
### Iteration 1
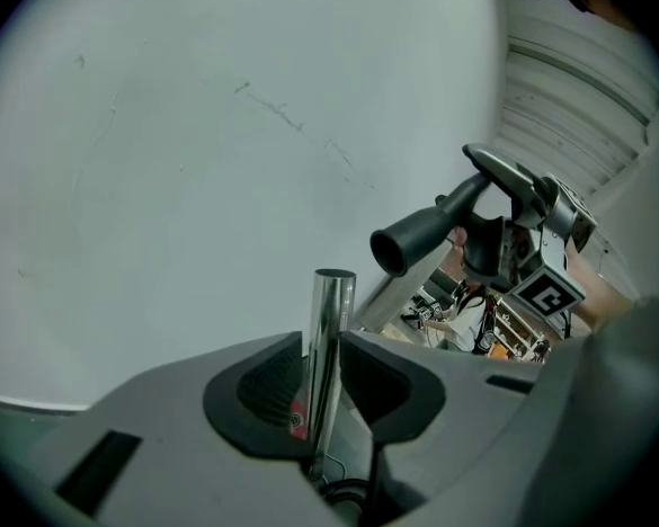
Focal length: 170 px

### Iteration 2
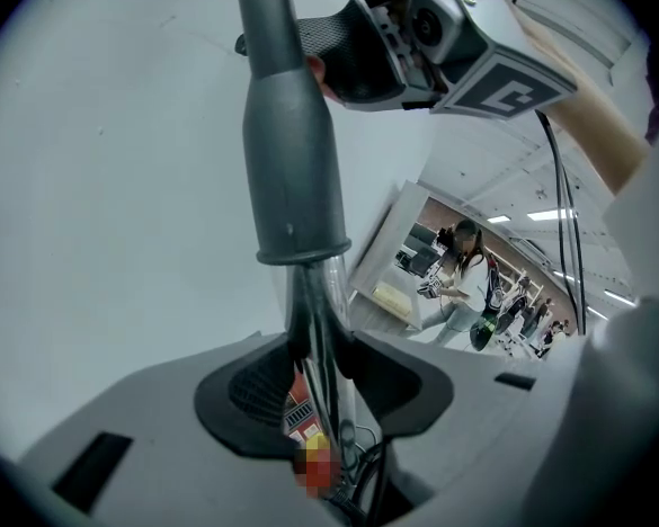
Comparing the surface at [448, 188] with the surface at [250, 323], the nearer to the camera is the surface at [250, 323].
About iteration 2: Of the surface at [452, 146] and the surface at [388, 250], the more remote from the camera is the surface at [452, 146].
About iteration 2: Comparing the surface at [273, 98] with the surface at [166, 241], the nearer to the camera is the surface at [273, 98].
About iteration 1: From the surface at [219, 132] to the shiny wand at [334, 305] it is one hundred ninety-seven millimetres.
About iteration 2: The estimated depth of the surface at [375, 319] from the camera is nine hundred sixty-six millimetres.
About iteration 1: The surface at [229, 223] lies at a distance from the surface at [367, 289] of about seven hundred thirty-seven millimetres.
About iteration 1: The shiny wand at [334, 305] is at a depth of one hundred eleven millimetres.
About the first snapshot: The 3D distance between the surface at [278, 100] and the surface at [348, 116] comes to one hundred fourteen millimetres.
